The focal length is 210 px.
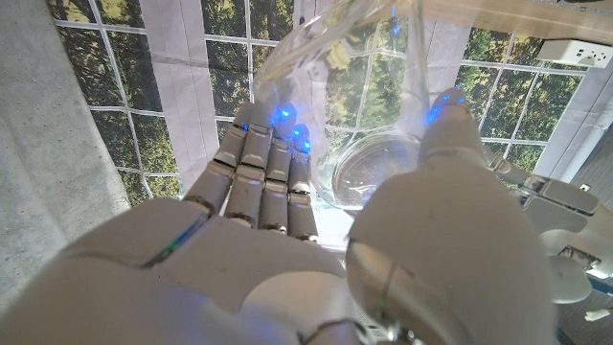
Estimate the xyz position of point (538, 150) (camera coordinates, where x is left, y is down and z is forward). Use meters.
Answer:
(-0.793, -0.094, 0.745)

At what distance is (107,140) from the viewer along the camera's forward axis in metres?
0.70

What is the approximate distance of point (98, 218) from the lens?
2.402 feet

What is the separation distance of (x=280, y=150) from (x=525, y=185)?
307 mm

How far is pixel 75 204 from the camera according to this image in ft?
2.13

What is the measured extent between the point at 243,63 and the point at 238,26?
0.08 meters

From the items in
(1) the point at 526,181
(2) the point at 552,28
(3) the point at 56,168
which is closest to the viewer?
(1) the point at 526,181

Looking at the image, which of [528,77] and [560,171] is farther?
[560,171]

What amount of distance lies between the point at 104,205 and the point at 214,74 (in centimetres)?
59.3

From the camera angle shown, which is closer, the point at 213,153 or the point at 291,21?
the point at 291,21

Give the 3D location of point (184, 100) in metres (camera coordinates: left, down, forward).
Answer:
(0.372, -0.219, 0.636)

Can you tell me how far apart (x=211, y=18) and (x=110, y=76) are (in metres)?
0.34

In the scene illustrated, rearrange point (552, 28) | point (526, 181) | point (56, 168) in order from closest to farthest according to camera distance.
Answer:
point (526, 181)
point (552, 28)
point (56, 168)

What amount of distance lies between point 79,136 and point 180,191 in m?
0.30

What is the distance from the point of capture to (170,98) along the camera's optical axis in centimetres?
63.3

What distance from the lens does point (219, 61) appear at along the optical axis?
591 millimetres

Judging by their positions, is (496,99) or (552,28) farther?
(496,99)

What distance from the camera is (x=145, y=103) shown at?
641 mm

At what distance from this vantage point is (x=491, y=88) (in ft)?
2.12

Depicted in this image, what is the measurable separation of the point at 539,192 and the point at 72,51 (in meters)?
1.03

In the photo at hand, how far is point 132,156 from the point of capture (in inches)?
28.39

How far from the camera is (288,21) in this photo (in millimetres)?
553

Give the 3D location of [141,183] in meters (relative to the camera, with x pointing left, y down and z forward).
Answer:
(0.603, 0.011, 0.766)
